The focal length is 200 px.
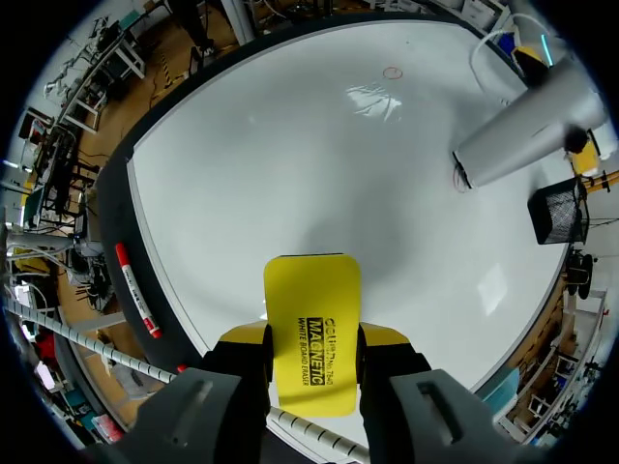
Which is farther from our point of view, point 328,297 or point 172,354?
point 172,354

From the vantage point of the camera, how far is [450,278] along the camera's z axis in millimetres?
171

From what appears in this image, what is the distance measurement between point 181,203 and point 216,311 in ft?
0.408

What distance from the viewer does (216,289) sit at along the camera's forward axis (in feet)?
0.596

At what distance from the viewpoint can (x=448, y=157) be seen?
7.11 inches

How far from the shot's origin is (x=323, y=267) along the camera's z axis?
3.71 inches

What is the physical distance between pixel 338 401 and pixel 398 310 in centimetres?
11.0

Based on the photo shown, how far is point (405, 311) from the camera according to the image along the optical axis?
0.171m

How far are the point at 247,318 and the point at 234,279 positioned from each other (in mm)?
39

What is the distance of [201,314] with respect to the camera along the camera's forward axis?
180mm

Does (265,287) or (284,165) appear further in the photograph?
(284,165)

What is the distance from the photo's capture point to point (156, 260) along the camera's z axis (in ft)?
0.618

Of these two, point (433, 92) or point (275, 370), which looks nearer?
point (275, 370)

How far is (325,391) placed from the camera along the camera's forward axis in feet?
0.289

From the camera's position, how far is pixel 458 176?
7.02 inches

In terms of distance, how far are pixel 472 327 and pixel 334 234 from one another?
19.6 cm

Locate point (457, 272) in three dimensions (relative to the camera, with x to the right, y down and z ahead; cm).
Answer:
(14.8, 3.7, 17.1)

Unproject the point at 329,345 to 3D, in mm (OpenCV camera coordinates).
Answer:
(7, 54, 91)

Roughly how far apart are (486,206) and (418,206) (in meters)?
0.100

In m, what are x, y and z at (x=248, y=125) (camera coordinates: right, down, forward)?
(-0.074, -0.124, 0.194)

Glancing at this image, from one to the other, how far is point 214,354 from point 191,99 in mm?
318
